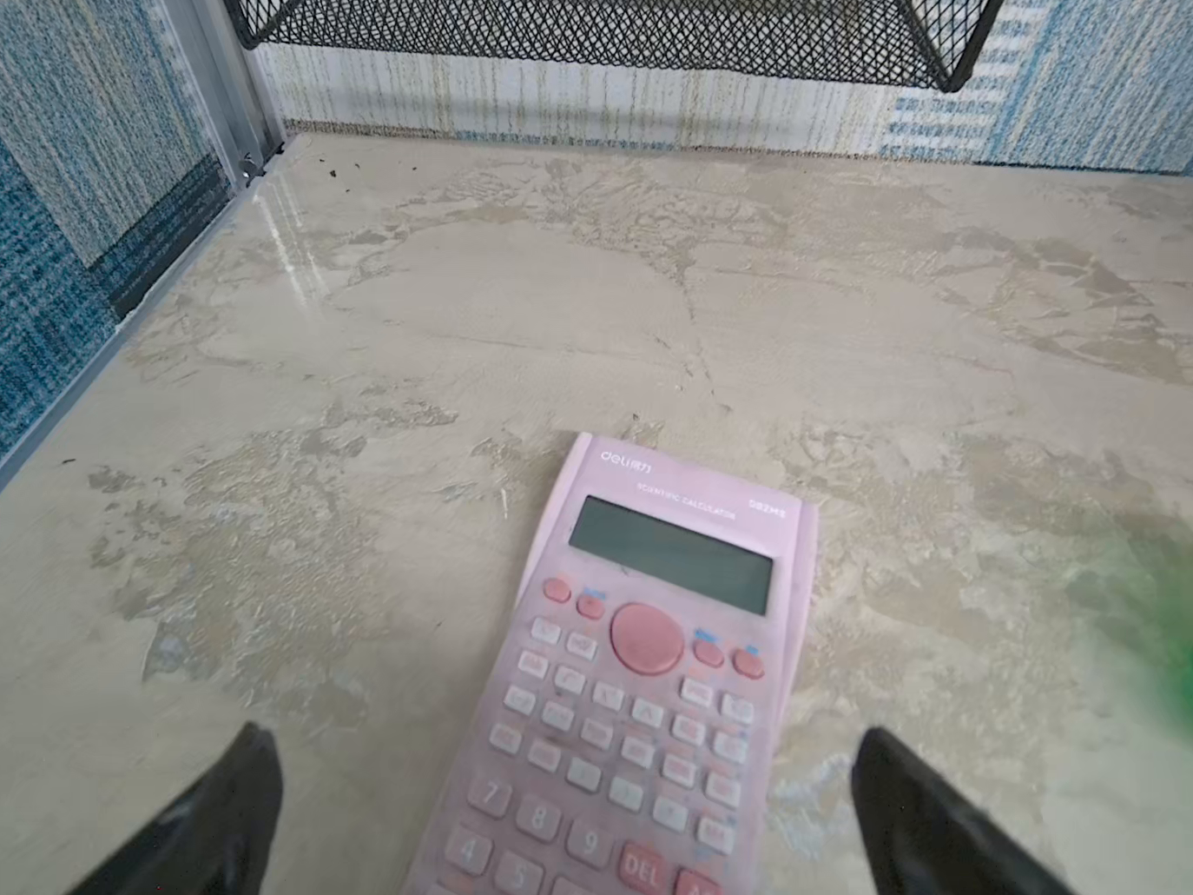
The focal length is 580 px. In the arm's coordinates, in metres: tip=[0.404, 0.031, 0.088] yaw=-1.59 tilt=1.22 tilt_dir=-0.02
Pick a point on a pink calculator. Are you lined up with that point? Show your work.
Pink calculator: pixel (589, 848)
Spot straight below the gripper: (558, 834)
Error right in the picture ≈ 0.007 m
Error up in the picture ≈ -0.003 m
Picture right, in the arm's axes = (cos(yaw), sin(yaw)) = (cos(-1.59), sin(-1.59)) = (-0.019, -1.000)
Picture up, in the arm's axes = (-sin(yaw), cos(yaw)) = (1.000, -0.019)
Move = error right · picture right + error up · picture up = 0.007 · (-0.019, -1.000) + (-0.003) · (1.000, -0.019) = (-0.003, -0.007) m
New position = tip + move = (0.404, 0.031) + (-0.003, -0.007) = (0.401, 0.024) m
Length of the move = √((-0.003)² + (-0.007)²) = 0.008 m
Lined up (within 0.02 m)? 0.008 < 0.02, so yes
